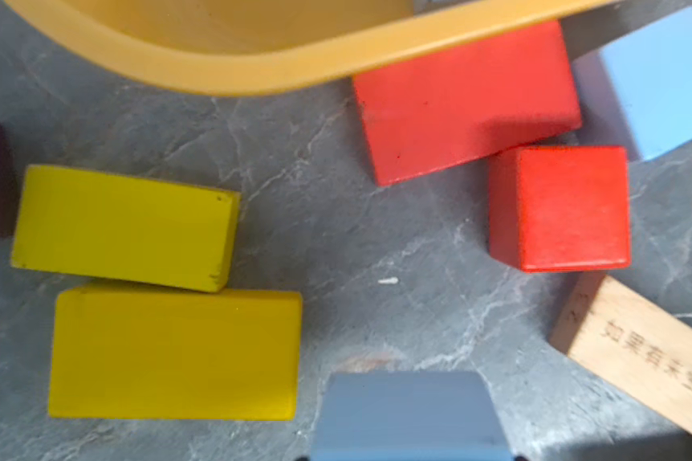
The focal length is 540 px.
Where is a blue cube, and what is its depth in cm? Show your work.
Location: (651, 80)
Opposite edges: (621, 37), (671, 149)
Apparent size = sqrt((671 - 621)**2 + (149 - 37)**2) = 123 px
Physical size ~ 3.0 cm
Depth = focal length * physical size / apparent size = 540 * 3.0 / 123 = 13.2 cm
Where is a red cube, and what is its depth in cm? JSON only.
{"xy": [560, 227], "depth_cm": 13.4}
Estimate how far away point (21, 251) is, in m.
0.132
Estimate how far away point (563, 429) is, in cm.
16.2
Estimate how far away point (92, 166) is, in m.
0.147
